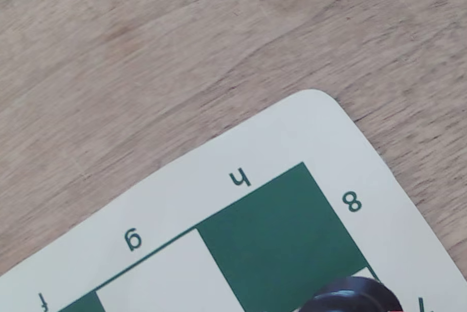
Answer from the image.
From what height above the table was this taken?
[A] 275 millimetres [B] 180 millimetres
[B]
